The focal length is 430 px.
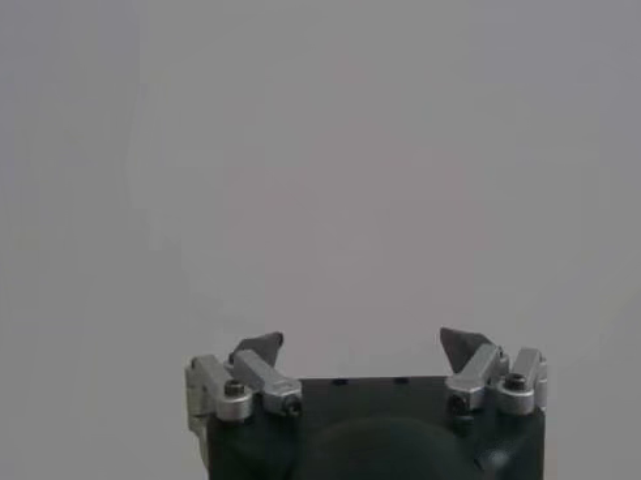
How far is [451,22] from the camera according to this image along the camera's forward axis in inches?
16.67

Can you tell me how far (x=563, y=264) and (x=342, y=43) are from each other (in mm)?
305

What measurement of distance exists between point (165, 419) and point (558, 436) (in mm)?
368

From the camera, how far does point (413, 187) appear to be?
1.364 ft

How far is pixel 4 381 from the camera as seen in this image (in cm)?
43.8

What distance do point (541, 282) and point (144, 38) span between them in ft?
1.50

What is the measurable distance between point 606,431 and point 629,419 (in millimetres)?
24

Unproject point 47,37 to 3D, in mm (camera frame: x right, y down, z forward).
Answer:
(-275, -205, 455)

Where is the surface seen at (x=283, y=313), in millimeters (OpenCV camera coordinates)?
(-34, 71, 416)

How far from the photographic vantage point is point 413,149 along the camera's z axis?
1.372 feet

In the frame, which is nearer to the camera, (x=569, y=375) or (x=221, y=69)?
(x=569, y=375)

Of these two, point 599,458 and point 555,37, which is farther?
point 555,37

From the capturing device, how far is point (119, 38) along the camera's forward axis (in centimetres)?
44.7

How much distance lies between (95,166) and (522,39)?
1.454ft

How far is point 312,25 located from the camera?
43.7 cm

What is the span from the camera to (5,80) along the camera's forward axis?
0.46m

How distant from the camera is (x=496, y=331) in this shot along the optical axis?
39.4 cm

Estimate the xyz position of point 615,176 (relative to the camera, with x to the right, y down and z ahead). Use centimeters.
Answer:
(28.8, -6.2, 39.8)

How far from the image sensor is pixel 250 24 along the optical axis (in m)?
0.44

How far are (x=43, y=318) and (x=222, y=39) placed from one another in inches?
12.88
